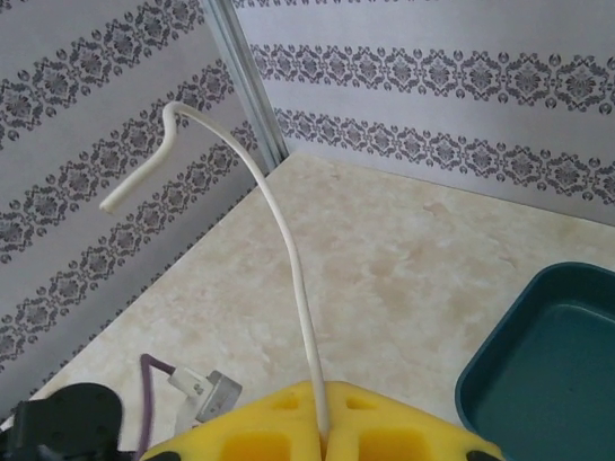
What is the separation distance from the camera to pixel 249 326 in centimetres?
65.5

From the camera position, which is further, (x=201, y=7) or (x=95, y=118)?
(x=201, y=7)

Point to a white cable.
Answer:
(293, 266)

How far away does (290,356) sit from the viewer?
0.598 metres

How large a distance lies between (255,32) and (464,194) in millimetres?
458

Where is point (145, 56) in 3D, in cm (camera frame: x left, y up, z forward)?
(26.1, 27.9, 71.7)

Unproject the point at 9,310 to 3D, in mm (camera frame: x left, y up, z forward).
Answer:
(449, -121, 670)

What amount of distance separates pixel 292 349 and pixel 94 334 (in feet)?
1.316

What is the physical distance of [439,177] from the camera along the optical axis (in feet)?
2.447

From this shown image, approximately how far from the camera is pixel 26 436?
0.920ft

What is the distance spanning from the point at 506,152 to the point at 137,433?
637 millimetres

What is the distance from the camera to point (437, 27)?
573 millimetres

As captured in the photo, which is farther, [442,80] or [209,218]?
[209,218]

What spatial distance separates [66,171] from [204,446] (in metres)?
0.715

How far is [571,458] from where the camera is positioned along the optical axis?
0.418 metres

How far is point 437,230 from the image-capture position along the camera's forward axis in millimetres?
683

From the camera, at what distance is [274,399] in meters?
0.081

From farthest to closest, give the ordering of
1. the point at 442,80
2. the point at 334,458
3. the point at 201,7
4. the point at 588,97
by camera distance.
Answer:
the point at 201,7
the point at 442,80
the point at 588,97
the point at 334,458
